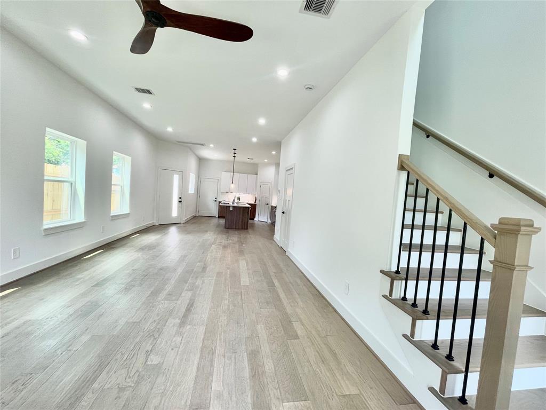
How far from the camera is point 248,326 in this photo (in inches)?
85.3

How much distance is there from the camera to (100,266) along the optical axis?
3.48 metres

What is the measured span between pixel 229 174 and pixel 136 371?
9.77m

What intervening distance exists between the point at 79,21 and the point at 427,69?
12.5 ft

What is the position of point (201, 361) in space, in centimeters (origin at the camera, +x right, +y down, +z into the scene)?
(-53, 117, 169)

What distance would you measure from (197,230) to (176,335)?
5335 mm

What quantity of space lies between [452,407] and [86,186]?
17.1 feet

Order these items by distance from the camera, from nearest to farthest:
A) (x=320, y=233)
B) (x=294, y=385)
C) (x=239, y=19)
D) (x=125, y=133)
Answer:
(x=294, y=385) → (x=239, y=19) → (x=320, y=233) → (x=125, y=133)

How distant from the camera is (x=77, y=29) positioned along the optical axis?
91.4 inches

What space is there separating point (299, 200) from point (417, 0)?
308 centimetres

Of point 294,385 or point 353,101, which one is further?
point 353,101

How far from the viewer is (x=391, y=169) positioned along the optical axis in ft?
6.18

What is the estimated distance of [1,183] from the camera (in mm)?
2502

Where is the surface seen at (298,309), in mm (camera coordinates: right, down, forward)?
(292, 1200, 2607)

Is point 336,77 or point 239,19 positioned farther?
point 336,77

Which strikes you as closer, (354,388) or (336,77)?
(354,388)

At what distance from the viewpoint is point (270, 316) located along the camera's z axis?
2.38m

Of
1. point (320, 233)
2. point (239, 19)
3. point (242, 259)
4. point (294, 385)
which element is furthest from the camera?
point (242, 259)

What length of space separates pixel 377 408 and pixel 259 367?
2.60 ft

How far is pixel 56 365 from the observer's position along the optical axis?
157 cm

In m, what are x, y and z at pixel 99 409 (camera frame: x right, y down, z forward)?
(-0.98, 1.15, 1.28)

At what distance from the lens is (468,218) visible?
1.19 meters

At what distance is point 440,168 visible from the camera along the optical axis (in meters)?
2.55
